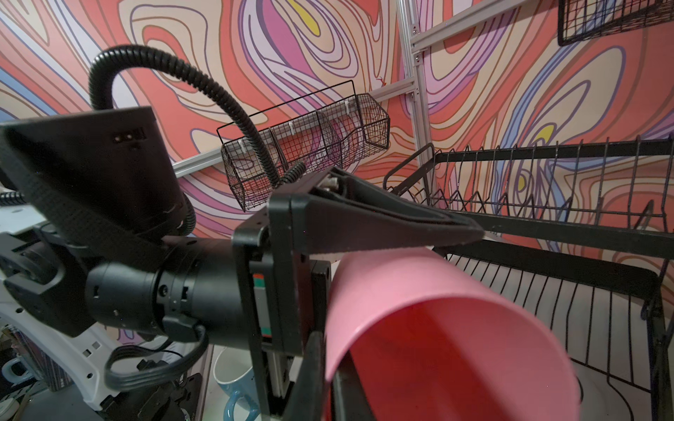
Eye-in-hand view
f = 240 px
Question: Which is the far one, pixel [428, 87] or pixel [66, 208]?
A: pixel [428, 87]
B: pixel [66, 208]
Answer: A

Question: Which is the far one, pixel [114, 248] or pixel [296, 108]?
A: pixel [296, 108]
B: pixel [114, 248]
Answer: A

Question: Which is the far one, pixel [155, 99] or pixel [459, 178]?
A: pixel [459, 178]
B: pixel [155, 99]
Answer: A

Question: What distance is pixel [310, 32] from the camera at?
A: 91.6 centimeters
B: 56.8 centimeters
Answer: B

